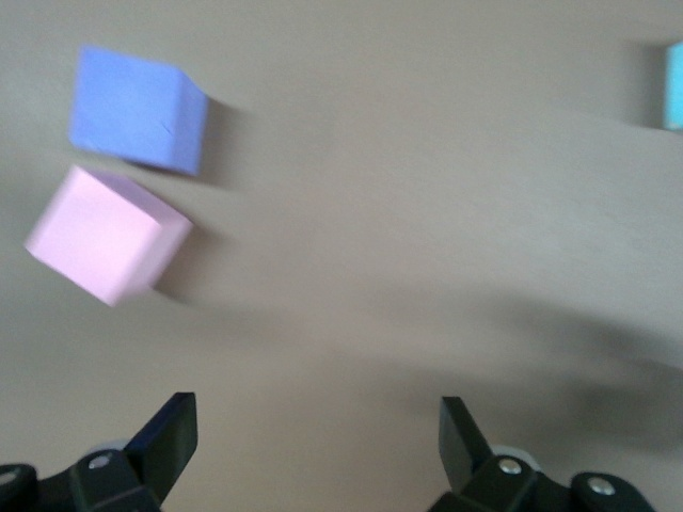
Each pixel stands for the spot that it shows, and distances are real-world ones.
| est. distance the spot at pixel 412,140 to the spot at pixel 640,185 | 0.186 m. |
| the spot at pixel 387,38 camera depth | 0.304 m. |
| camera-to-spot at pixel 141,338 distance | 0.321 m. |
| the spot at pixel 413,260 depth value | 0.324 m. |
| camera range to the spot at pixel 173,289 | 0.318 m. |
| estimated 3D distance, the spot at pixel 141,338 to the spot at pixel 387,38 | 0.295 m. |
